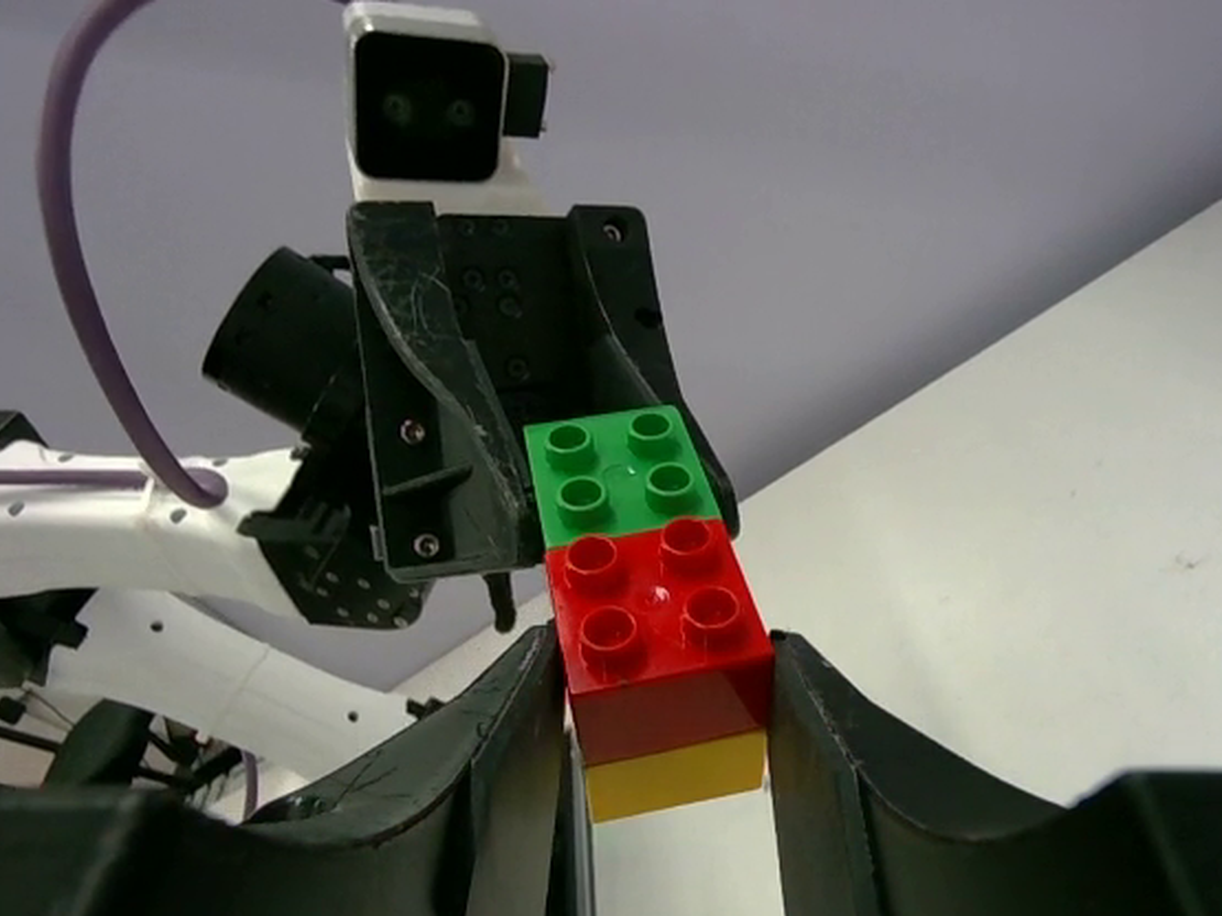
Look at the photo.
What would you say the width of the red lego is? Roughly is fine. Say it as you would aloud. three centimetres
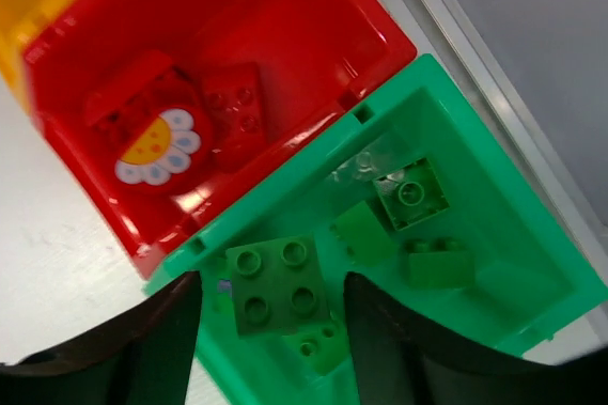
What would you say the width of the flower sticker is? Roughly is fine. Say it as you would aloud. three centimetres
